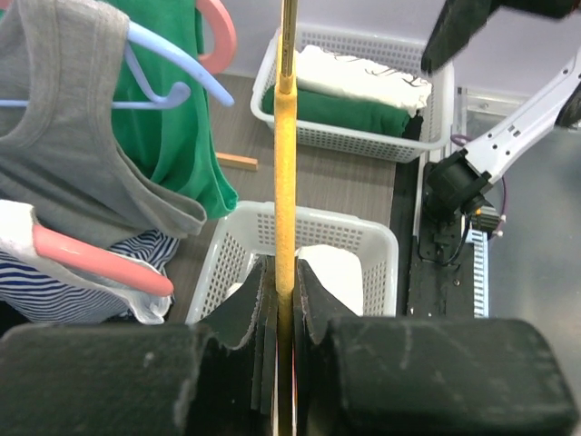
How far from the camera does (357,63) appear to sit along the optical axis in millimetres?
655

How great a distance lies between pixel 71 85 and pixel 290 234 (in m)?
0.197

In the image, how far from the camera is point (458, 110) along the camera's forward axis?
2.458 ft

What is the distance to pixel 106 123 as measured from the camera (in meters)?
0.251

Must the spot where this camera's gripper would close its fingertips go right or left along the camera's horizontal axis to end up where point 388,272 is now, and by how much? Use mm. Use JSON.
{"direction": "right", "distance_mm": 138}

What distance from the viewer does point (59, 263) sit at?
175 mm

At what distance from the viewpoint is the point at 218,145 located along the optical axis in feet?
2.358

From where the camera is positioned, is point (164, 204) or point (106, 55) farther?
point (164, 204)

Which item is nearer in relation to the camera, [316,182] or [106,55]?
[106,55]

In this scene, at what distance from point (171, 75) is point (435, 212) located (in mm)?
471

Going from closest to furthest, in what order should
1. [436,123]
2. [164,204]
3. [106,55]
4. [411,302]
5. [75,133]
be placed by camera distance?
[106,55], [75,133], [164,204], [411,302], [436,123]

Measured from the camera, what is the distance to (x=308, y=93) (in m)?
0.645

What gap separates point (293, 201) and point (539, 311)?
0.631 m

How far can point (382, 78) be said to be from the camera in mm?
641

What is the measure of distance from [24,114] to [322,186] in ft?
1.616

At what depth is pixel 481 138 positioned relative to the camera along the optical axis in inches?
19.67

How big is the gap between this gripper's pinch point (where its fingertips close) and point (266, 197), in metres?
0.522

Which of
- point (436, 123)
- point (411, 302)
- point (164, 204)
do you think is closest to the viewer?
point (164, 204)

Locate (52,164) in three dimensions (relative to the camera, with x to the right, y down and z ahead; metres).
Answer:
(-0.205, -0.047, 0.302)

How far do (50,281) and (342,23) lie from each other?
0.700 meters

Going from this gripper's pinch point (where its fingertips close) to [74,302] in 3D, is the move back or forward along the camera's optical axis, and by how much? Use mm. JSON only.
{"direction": "forward", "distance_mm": 103}

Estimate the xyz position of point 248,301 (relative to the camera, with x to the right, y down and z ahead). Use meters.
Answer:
(-0.011, 0.021, 0.093)

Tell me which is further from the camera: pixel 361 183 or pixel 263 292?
pixel 361 183

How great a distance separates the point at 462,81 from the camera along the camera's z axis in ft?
2.512

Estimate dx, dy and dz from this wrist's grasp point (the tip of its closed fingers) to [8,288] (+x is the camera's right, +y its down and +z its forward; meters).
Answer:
(-0.163, 0.022, 0.058)

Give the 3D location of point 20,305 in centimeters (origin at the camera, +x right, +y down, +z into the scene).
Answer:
(-18.2, 5.8, 23.7)

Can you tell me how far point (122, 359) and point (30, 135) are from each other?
0.983 ft
